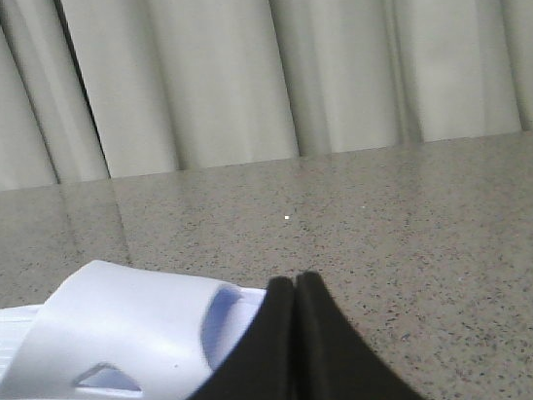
What is the two-direction offset between the gripper axis and the slipper at 124,342?
A: right by 79 millimetres, up by 77 millimetres B: right by 79 millimetres, down by 77 millimetres C: left by 79 millimetres, up by 77 millimetres D: left by 79 millimetres, down by 77 millimetres
Answer: D: left by 79 millimetres, down by 77 millimetres
How far does the arm still need to advance before the fingertips are even with the slipper at 124,342?
A: 18 millimetres B: 8 millimetres C: 84 millimetres D: 39 millimetres
Answer: C: 84 millimetres
